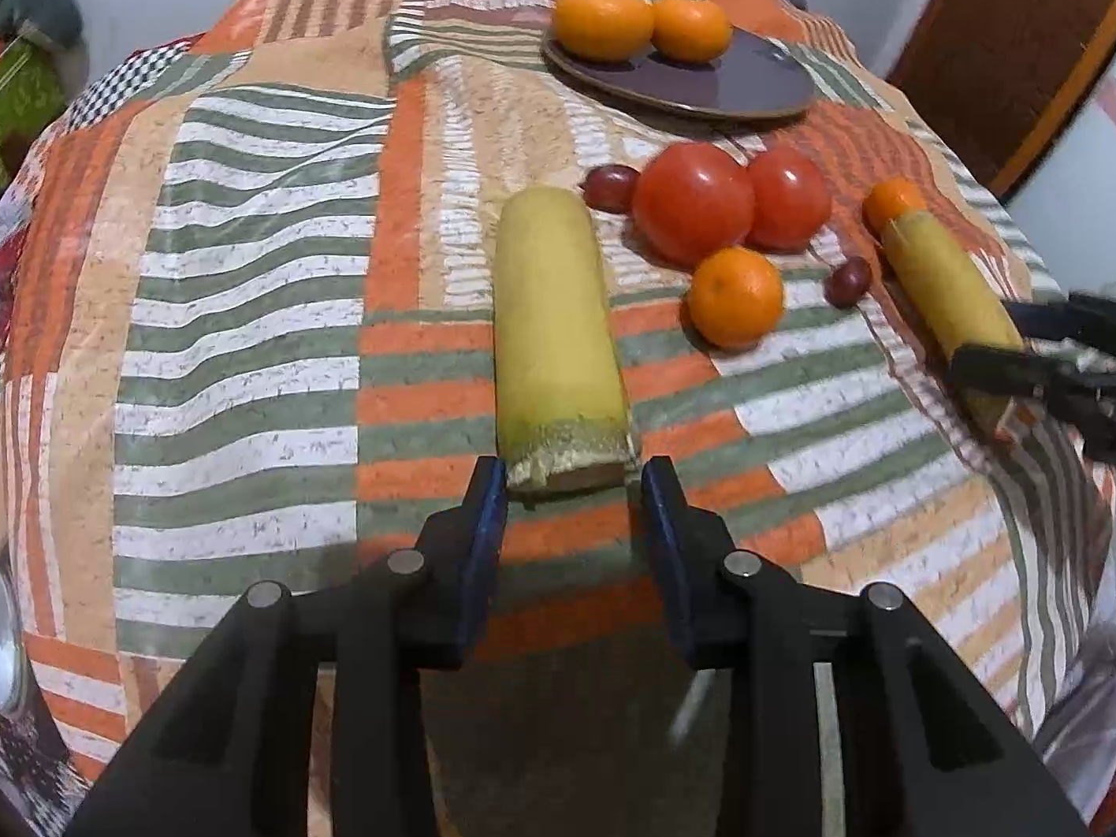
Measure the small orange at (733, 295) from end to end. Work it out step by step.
True size ≈ 3.2 cm
Endpoints: (701, 263), (769, 331)
Size in pixels = √((769 - 701)² + (331 - 263)²) = 96 px
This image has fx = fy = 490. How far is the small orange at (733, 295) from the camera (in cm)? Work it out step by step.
Depth = focal length · true size / size in pixels = 490 · 3.2 / 96 = 16.3 cm
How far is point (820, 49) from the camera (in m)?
0.415
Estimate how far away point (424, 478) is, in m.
0.126
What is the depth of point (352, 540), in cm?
11.1
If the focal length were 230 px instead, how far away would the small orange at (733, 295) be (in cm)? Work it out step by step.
Depth = focal length · true size / size in pixels = 230 · 3.2 / 96 = 7.7 cm
